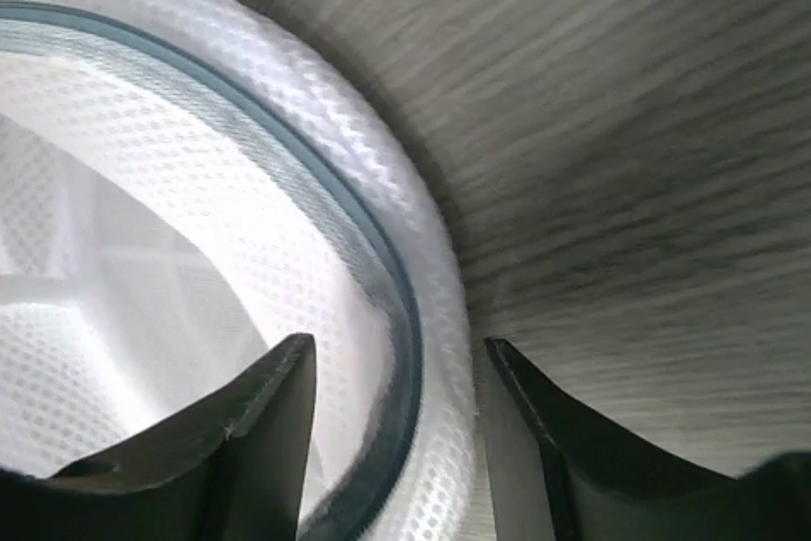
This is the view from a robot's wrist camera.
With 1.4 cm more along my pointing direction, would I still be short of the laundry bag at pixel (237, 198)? Yes.
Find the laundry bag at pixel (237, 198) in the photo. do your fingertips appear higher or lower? Lower.
